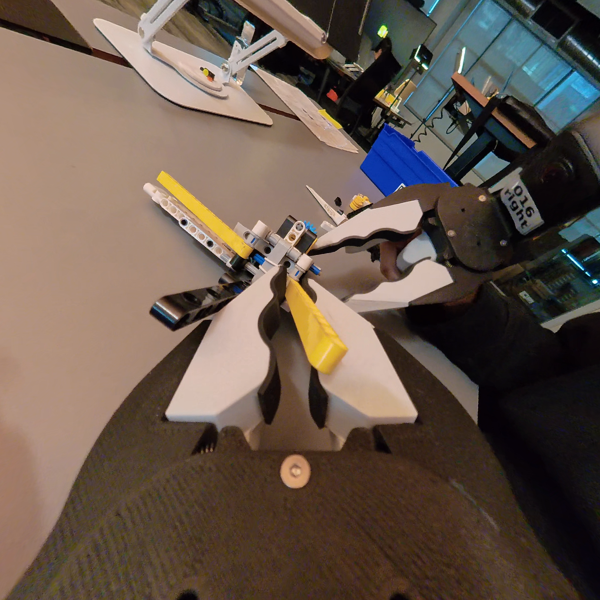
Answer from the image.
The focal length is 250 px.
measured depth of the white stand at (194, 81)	14.5in
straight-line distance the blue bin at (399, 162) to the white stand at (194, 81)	16.8in
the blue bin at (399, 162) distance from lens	22.3in
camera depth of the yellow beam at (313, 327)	3.4in
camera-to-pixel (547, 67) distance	181.0in
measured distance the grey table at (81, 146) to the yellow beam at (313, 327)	9.7in
